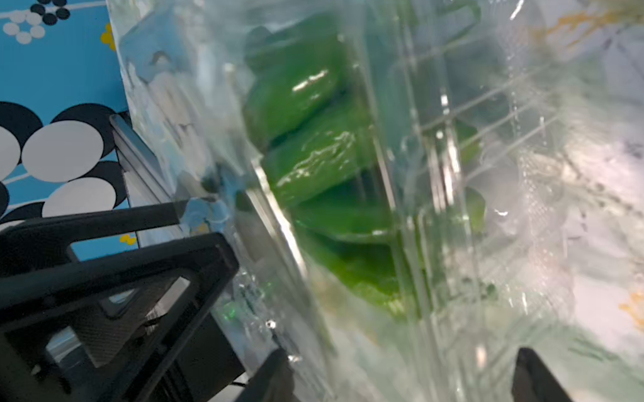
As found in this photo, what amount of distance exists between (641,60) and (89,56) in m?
0.558

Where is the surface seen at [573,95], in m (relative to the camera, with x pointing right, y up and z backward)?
(0.071, 0.028, -0.108)

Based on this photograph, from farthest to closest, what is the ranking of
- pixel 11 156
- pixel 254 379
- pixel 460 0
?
pixel 11 156 > pixel 460 0 > pixel 254 379

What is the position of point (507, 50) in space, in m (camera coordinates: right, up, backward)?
(0.056, 0.042, -0.116)

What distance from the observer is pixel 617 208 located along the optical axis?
111mm

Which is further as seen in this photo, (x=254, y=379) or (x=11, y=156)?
(x=11, y=156)

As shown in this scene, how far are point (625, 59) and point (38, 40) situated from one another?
55.8 cm

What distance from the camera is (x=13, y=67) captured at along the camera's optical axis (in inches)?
19.28

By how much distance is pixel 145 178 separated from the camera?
529 millimetres

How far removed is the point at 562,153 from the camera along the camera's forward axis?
11.7 cm

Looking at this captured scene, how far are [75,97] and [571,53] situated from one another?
563 mm

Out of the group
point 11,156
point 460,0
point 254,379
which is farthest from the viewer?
point 11,156

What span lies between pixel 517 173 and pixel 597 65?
0.127ft

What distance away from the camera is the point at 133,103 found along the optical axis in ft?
1.534

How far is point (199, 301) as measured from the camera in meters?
0.154

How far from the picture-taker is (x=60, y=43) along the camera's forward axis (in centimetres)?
49.3

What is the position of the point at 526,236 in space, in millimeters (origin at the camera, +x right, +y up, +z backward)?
(67, -11, -133)

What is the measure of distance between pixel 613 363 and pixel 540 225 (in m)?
0.048

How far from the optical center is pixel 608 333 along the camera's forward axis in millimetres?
129

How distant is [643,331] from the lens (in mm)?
120
